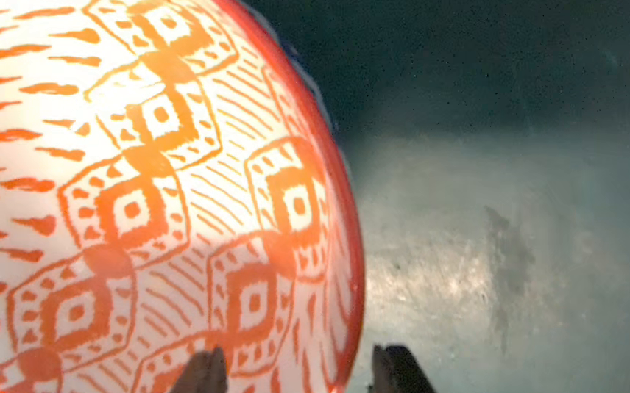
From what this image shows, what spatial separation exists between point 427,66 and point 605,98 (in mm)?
42

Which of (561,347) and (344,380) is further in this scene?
(561,347)

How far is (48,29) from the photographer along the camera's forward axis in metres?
0.11

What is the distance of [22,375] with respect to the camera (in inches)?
5.25

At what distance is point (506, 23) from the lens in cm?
12.0

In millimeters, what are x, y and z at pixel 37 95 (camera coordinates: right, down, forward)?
(-74, -25, 125)

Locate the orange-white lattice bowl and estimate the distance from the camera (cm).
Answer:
(117, 184), 13.7 cm

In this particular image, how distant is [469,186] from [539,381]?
0.189 ft

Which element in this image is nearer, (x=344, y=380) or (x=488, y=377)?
(x=344, y=380)

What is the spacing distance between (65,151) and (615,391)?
0.16 m

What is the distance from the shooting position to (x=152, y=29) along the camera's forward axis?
0.11 meters

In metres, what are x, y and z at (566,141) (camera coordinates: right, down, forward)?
(0.063, -0.014, 0.128)

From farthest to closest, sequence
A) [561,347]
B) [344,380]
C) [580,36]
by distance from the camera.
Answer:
[561,347], [580,36], [344,380]

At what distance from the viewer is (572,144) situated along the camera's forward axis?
0.13m

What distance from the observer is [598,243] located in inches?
5.34

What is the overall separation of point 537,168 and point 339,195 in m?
0.08

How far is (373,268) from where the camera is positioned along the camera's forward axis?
15.6 cm

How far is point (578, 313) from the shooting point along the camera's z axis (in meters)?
0.14
